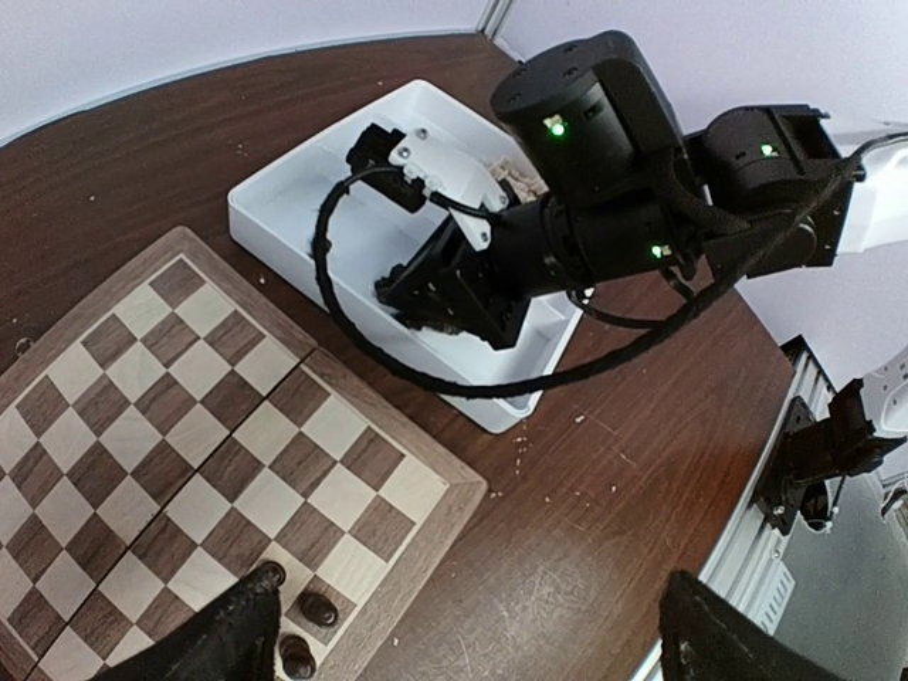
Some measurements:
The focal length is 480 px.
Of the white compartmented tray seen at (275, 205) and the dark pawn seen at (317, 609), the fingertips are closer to the dark pawn.
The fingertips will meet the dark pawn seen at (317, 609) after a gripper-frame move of 8.2 centimeters left, 12.9 centimeters down and 8.3 centimeters forward.
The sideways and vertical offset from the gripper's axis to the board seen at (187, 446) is 16.3 centimeters left and 6.1 centimeters down.
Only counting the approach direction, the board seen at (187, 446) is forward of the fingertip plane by 13.3 centimeters.
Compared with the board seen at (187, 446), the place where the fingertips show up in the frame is lower.
